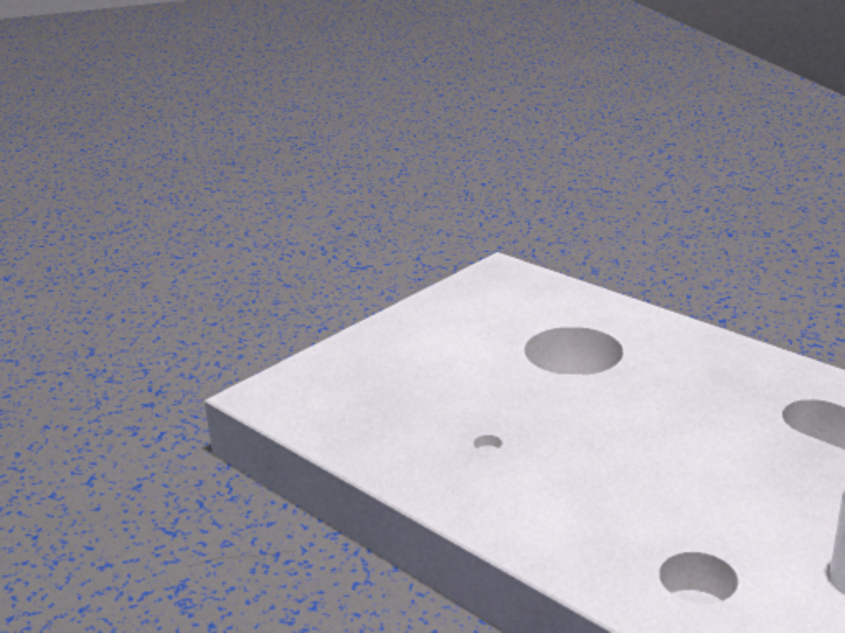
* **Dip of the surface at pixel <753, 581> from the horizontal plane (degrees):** 0 degrees
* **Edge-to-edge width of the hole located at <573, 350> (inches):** 1 inch
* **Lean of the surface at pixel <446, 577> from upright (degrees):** 0 degrees
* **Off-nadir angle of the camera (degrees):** 62 degrees
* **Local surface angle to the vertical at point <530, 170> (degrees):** 90 degrees
